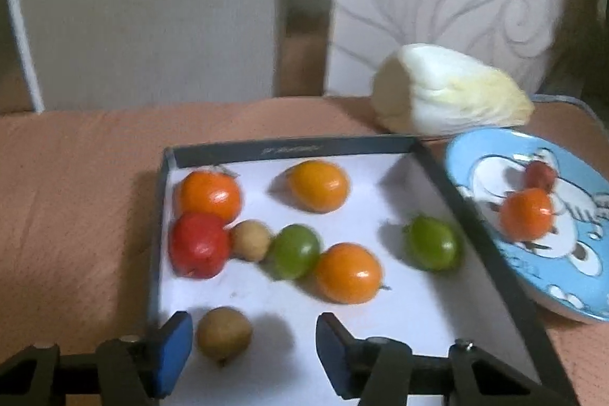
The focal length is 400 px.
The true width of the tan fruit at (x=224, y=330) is 25 millimetres.
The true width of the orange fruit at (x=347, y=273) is 33 millimetres.
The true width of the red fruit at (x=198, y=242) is 31 millimetres.
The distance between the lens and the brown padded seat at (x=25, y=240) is 229 millimetres.
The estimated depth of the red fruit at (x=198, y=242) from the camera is 193 millimetres.
